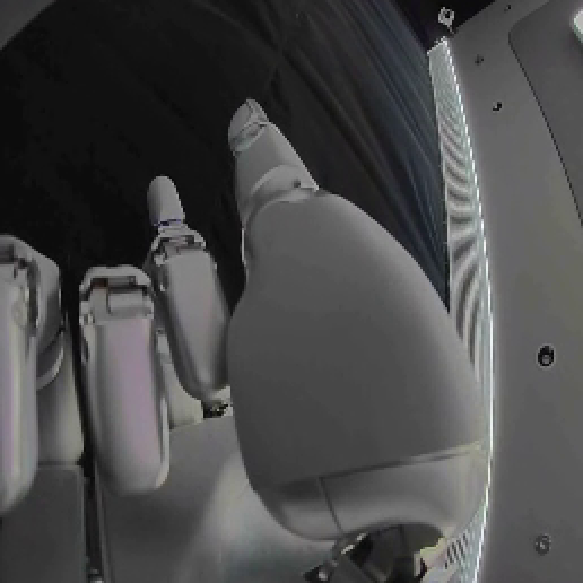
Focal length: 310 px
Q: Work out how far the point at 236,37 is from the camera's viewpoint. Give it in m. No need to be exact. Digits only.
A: 0.71
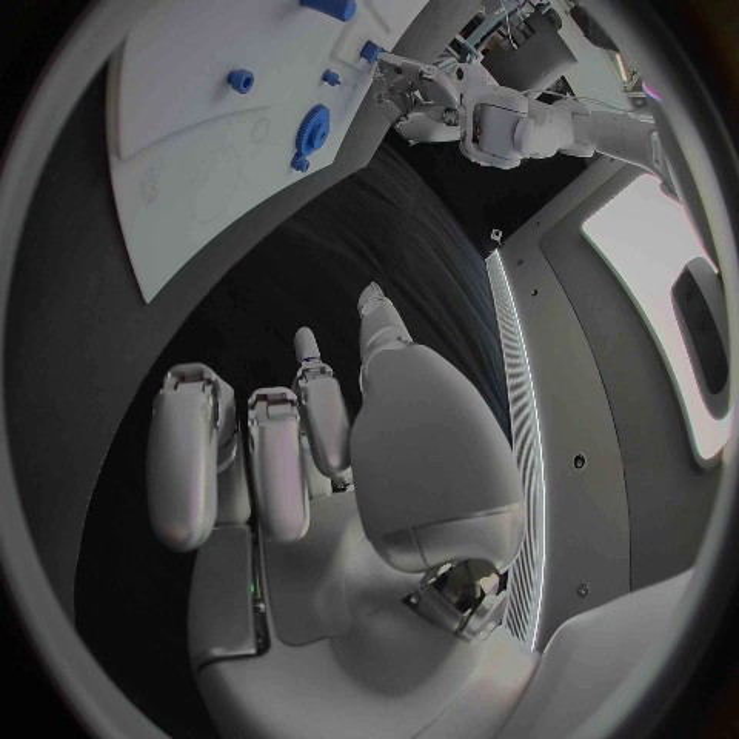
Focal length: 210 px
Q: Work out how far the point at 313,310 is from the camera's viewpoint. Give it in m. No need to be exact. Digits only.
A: 0.62
